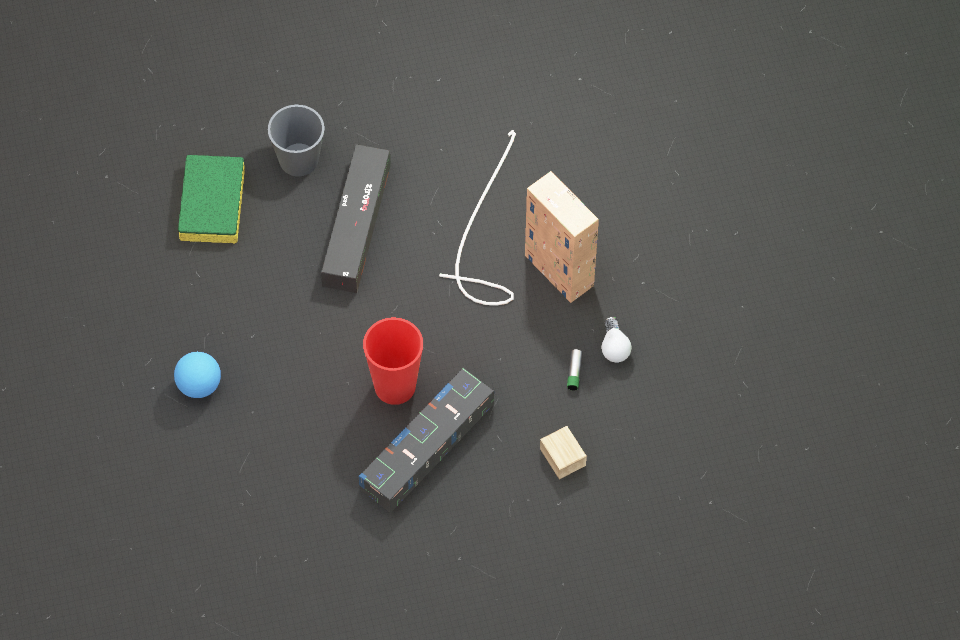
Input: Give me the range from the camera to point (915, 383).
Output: 3.89m, roughly.
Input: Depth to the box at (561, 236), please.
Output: It's about 3.83m away.
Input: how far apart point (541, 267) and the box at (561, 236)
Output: Roughly 0.13m.
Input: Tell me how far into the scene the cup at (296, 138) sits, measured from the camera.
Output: 4.04m, roughly.
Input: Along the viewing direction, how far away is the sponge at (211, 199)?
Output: Its depth is about 3.98m.
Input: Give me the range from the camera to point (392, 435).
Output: Depth: 3.86m.
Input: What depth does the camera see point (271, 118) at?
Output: Around 3.98m.
